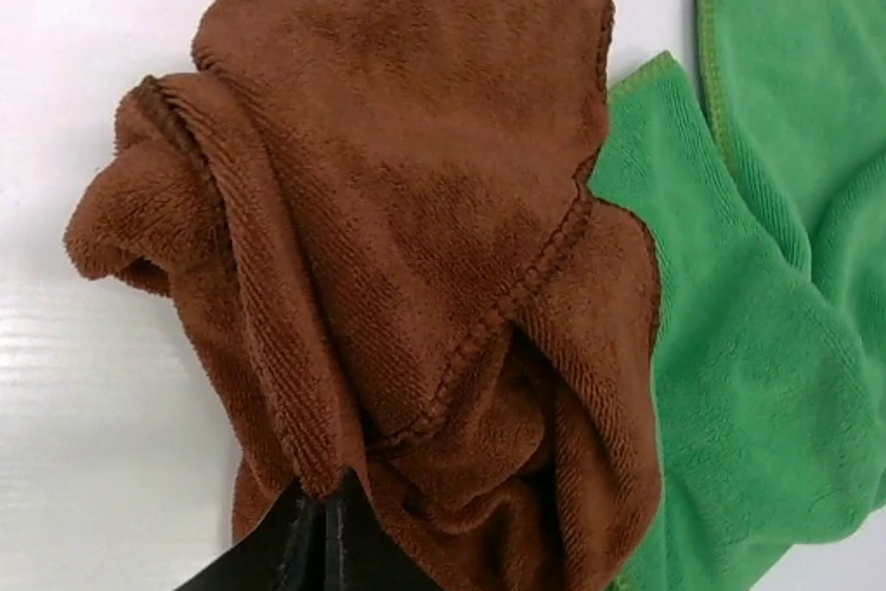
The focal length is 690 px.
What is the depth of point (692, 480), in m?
0.248
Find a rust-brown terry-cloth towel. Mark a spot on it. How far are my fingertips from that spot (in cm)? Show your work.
Where the fingertips would meet: at (326, 485), depth ≈ 14.9 cm
Rust-brown terry-cloth towel: at (418, 309), depth ≈ 15.7 cm
Ahead = object depth − fingertip depth = 15.7 − 14.9 = 0.8 cm
Right of the fingertips ≈ 2.1 cm
Down from the fingertips ≈ -3.9 cm
Distance = √(ahead² + right² + down²) = √(0.8² + 2.1² + (-3.9)²) = 4.5 cm
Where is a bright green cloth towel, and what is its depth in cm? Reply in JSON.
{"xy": [775, 383], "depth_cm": 25.1}
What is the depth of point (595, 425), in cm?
20.3
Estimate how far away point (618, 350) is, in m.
0.194
